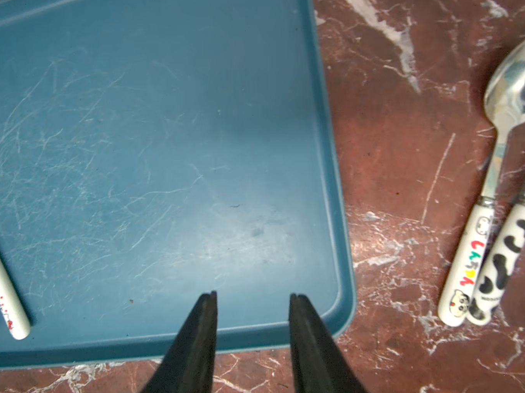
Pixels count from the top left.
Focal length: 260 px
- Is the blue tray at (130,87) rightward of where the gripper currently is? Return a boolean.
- False
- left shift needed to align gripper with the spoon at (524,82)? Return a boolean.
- False
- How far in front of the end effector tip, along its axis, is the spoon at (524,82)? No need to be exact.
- 4 in
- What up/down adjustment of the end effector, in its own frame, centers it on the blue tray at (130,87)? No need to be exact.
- Up 2 in
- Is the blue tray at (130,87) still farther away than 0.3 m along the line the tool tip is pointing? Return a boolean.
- False
